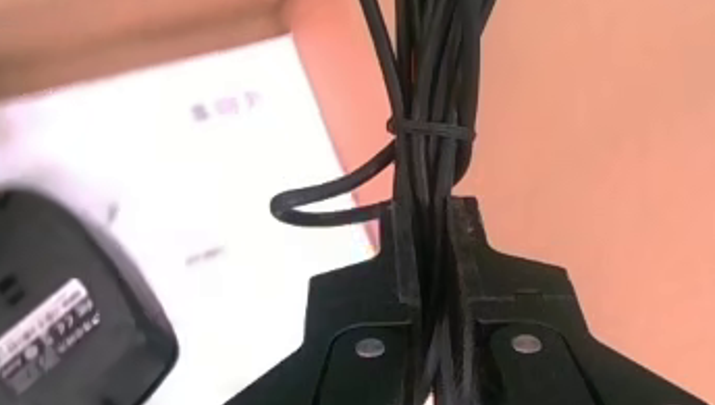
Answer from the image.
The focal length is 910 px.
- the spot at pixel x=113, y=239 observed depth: 13.0 inches
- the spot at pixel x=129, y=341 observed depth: 11.8 inches
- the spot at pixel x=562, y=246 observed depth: 13.8 inches
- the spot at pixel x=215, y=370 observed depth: 13.1 inches
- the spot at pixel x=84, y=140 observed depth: 13.4 inches
